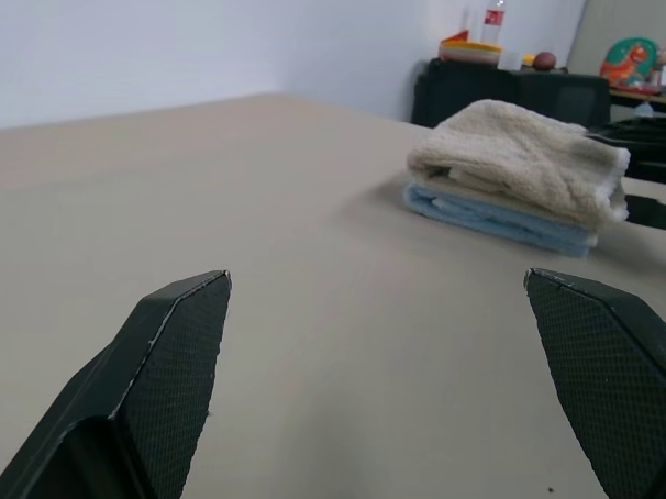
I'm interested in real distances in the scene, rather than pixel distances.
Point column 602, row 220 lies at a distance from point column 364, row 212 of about 7 inches.
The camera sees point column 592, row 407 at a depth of 3 inches.
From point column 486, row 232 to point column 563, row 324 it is 12 inches.
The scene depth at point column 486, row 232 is 15 inches.
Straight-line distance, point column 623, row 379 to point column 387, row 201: 14 inches.
